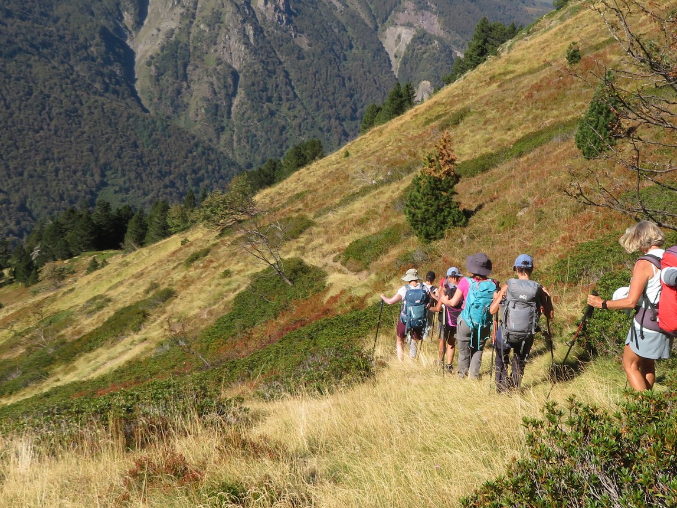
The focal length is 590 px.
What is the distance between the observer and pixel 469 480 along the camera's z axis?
4329 millimetres

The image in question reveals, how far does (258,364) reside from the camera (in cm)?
1856

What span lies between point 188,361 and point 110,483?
2350cm

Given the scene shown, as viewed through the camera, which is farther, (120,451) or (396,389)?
(396,389)

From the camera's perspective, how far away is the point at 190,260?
43862mm

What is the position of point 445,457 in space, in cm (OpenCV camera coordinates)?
(90, 163, 492)

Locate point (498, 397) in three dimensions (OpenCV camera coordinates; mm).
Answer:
(1783, 1554, 6464)

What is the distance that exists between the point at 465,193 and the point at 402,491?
2587 centimetres

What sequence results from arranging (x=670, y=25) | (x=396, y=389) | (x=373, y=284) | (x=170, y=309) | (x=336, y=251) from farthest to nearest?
(x=170, y=309) → (x=336, y=251) → (x=373, y=284) → (x=396, y=389) → (x=670, y=25)

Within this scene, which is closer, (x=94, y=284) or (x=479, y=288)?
(x=479, y=288)

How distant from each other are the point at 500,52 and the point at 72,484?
6569 centimetres

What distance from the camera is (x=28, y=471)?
6424 millimetres

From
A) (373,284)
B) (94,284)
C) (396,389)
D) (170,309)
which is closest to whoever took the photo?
(396,389)

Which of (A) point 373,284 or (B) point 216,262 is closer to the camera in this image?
(A) point 373,284

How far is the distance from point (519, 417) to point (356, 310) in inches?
666

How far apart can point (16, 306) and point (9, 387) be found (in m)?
31.7

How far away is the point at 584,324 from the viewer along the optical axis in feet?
22.6

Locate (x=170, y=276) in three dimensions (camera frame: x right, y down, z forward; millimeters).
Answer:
(-11130, 1250, 43151)

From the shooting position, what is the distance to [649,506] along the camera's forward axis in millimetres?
2917

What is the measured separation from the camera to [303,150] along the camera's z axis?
260ft

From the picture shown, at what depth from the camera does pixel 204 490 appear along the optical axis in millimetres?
4996

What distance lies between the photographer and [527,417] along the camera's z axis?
3.94 metres

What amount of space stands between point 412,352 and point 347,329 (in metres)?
6.92
